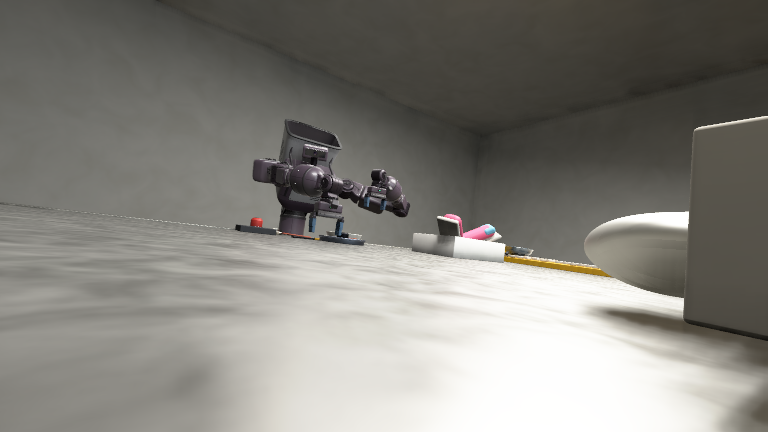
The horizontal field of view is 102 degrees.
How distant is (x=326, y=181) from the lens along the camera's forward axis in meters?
1.145

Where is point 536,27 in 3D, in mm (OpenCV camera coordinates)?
(1642, -2030, 3375)

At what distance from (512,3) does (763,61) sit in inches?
116.70

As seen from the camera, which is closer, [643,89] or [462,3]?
[462,3]

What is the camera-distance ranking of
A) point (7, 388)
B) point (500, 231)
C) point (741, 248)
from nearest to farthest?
point (7, 388) < point (741, 248) < point (500, 231)

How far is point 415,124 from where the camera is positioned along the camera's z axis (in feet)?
19.139

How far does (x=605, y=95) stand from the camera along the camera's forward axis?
454.2 centimetres

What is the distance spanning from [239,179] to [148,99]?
51.77 inches

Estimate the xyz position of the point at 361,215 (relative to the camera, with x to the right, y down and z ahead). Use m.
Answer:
(-0.375, -0.008, 5.227)

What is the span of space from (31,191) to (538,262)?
182.41 inches

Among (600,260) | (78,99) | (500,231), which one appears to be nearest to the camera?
(600,260)

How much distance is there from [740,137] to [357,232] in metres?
5.118

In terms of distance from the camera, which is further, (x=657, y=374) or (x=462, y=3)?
(x=462, y=3)

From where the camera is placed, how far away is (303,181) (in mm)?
1184

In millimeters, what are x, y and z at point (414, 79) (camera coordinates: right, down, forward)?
(464, -2076, 4767)

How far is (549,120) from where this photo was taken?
5527 mm

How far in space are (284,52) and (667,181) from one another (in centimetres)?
543.7

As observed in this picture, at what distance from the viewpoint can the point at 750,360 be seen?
17.7 centimetres

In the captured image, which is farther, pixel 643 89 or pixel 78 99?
pixel 643 89

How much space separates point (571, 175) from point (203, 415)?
591.4 centimetres

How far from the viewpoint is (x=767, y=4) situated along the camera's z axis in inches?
108.37

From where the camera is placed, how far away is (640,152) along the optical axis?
433.5cm

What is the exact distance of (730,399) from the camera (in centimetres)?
11.4
